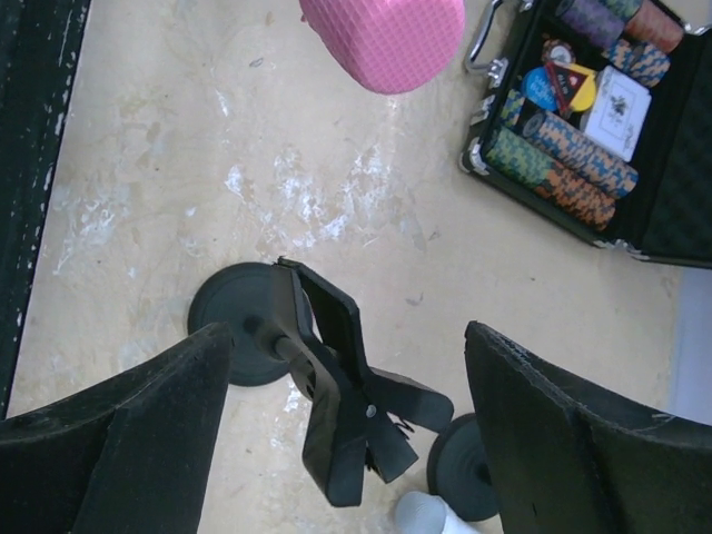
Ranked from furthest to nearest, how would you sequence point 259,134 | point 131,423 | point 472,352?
point 259,134 → point 472,352 → point 131,423

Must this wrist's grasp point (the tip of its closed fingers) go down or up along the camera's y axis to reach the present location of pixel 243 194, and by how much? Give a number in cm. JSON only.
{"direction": "up", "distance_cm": 9.4}

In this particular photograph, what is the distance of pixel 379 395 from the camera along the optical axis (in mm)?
160

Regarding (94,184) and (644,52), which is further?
(644,52)

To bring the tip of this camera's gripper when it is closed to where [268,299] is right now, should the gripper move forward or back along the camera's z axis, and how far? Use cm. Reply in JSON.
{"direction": "forward", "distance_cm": 27.8}

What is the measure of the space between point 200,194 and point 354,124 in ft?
0.531

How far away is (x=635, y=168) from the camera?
553mm

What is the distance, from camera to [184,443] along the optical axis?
0.341ft

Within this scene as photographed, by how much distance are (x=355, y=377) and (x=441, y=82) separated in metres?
0.425

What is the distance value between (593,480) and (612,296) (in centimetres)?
57.2

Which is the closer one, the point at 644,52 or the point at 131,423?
the point at 131,423

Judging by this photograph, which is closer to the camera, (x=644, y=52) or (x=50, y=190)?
(x=50, y=190)

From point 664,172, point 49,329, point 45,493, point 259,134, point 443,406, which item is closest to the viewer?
point 45,493

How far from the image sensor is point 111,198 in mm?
400

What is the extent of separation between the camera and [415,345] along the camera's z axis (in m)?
0.487

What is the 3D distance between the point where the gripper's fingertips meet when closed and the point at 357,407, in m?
0.018

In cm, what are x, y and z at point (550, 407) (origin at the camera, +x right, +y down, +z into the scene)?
(3.5, 2.5, 8.7)

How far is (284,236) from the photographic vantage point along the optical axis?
1.466 feet

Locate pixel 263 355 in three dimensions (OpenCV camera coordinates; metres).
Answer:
(-0.082, 0.078, 0.426)

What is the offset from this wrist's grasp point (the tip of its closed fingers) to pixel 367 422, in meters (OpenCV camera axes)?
(0.007, 0.022, 0.007)

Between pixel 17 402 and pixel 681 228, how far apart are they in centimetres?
64.6

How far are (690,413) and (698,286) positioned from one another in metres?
0.160

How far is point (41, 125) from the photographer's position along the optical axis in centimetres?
38.1

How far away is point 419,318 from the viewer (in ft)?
1.608

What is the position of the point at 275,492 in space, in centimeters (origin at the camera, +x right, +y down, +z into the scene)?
(-7.4, 20.6, 43.6)

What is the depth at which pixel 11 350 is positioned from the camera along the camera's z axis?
0.370 m

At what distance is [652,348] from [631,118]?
279mm
